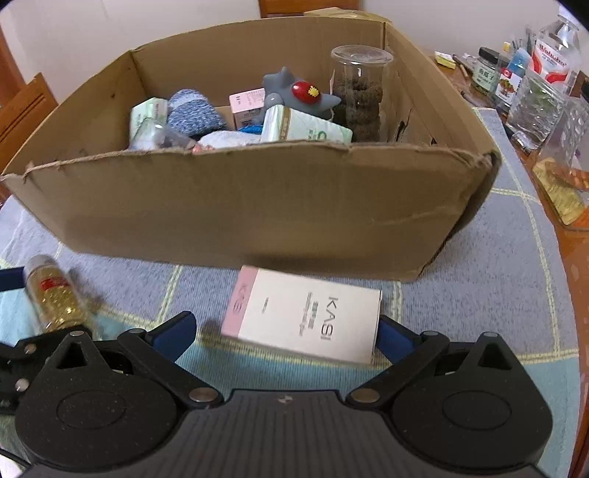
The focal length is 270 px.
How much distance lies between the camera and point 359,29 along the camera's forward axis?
18.9cm

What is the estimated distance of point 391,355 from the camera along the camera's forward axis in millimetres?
107

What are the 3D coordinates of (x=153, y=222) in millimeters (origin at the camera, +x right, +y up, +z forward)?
(-66, 15, 126)

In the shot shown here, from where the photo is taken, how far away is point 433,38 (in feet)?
2.41

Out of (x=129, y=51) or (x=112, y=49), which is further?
(x=112, y=49)

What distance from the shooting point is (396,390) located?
0.189 ft

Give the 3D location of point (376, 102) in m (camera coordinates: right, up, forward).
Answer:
(0.070, 0.116, 0.181)

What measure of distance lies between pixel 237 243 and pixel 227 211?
28 millimetres

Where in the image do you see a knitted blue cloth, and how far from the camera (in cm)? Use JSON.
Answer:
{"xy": [195, 110], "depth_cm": 22.5}

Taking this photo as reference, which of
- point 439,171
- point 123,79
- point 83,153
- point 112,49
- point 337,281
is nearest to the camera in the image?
point 439,171

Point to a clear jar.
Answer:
(359, 96)

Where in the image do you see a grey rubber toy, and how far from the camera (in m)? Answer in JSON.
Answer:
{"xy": [291, 94], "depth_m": 0.170}

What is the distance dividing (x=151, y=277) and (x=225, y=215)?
102mm

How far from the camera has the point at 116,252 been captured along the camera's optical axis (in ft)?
0.58

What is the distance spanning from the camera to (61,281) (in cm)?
14.1

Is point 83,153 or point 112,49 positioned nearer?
point 83,153

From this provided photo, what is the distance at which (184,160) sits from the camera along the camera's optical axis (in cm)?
8.6

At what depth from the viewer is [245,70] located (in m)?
0.24

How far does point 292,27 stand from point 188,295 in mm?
256

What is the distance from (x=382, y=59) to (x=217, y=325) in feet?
0.70
